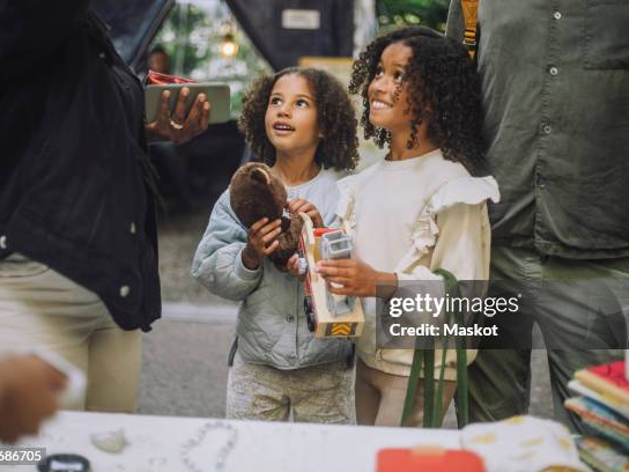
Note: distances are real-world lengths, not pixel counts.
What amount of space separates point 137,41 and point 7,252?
2.88ft

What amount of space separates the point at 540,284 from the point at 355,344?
0.38m

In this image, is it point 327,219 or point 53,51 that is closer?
point 53,51

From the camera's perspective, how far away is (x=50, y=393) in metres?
0.87

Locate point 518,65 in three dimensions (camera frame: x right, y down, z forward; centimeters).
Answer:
(37, -31, 131)

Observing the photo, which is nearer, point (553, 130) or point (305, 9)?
point (553, 130)

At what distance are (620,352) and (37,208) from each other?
905 mm

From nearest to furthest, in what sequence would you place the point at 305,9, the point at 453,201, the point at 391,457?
1. the point at 391,457
2. the point at 453,201
3. the point at 305,9

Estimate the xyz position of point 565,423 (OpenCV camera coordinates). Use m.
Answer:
(0.41, 0.30, 1.16)

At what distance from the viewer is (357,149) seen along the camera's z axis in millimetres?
1524

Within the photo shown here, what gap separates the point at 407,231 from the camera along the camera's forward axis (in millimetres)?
1319

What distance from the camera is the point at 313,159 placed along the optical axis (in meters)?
1.51

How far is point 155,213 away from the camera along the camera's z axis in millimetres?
1308

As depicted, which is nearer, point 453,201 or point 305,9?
point 453,201

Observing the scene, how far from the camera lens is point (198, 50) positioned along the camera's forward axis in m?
2.43

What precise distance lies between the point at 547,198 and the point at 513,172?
77 millimetres

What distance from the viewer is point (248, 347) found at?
1.52 metres

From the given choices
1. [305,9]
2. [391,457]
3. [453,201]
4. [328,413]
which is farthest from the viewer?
[305,9]

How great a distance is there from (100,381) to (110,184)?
368mm

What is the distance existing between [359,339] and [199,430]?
0.38 metres

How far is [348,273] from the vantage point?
4.02ft

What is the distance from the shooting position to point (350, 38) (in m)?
2.46

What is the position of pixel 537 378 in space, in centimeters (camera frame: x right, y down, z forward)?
(48, 31, 154)
